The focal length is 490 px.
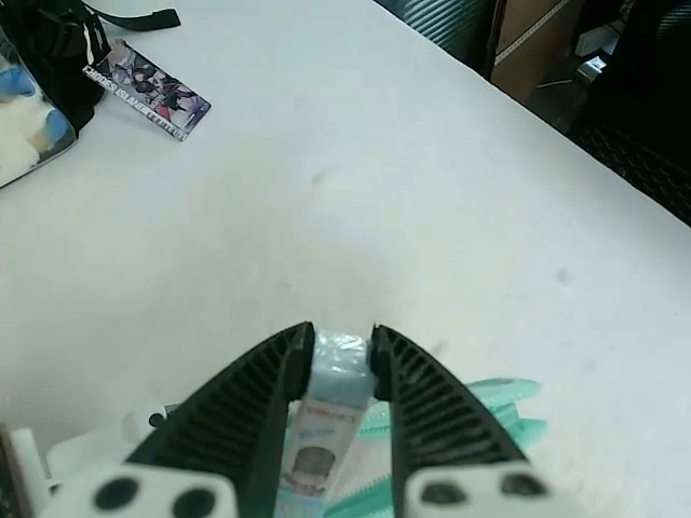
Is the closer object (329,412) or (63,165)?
(329,412)

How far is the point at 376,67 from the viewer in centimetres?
50.5

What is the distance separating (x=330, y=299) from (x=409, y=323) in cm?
6.6

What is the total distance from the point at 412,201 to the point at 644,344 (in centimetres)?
21.7

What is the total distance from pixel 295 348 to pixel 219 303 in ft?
0.922

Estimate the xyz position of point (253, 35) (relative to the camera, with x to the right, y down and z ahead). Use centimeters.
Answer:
(-11.0, -23.9, 52.1)

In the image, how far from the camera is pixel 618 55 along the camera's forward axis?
591mm

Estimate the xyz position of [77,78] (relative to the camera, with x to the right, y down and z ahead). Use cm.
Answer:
(-24.3, -15.8, 42.6)

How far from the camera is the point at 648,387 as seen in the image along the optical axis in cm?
36.6

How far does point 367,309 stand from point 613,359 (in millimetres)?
193

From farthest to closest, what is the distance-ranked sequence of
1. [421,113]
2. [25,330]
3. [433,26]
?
1. [433,26]
2. [421,113]
3. [25,330]

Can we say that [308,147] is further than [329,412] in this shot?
Yes

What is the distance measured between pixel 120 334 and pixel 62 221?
12.1cm

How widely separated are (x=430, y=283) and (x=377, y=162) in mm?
129

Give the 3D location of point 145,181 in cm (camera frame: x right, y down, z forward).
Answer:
(-18.8, -6.9, 43.6)

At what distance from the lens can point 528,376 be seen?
368 millimetres

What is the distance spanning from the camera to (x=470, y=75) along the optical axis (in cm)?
50.3

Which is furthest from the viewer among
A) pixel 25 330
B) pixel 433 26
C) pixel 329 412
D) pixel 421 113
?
pixel 433 26

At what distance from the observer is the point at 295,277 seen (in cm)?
39.9

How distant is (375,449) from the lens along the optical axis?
0.337m

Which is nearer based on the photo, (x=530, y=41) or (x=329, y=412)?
(x=329, y=412)

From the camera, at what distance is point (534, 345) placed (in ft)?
1.242

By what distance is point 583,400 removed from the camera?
0.361m
